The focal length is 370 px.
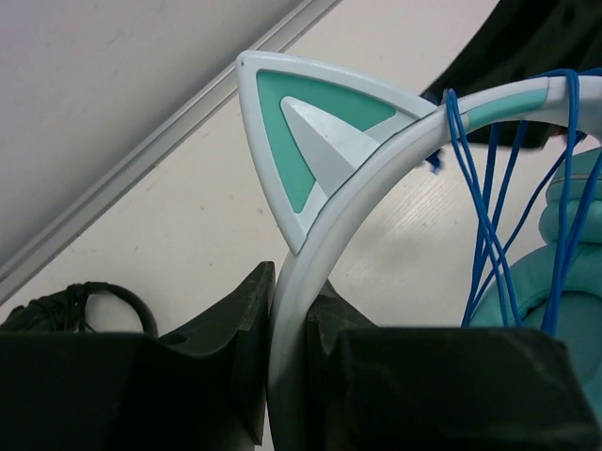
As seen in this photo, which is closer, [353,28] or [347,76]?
[347,76]

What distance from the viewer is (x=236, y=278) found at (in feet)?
1.606

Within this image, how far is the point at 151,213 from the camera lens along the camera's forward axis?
0.515 metres

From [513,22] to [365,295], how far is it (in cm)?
35.3

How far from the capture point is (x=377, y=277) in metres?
0.481

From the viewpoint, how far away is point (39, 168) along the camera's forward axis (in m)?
0.481

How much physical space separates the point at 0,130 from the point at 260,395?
0.485 metres

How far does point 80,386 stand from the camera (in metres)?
0.031

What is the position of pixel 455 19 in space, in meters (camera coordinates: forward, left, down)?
(0.565, -0.237, -0.329)

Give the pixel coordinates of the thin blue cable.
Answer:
(484, 217)

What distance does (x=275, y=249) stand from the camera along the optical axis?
19.51 inches

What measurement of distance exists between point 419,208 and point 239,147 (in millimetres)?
268

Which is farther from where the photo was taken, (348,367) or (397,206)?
(397,206)

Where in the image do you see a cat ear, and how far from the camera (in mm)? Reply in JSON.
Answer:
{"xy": [311, 122], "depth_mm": 94}

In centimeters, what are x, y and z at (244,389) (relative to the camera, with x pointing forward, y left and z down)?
(7.5, 1.2, 3.3)

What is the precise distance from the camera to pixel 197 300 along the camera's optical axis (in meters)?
0.485

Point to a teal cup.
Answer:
(589,231)

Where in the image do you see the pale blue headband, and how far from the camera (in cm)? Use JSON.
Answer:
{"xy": [376, 189], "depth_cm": 9.4}

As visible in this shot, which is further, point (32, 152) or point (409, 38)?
point (409, 38)

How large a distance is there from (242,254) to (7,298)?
336 mm

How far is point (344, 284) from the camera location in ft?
1.580
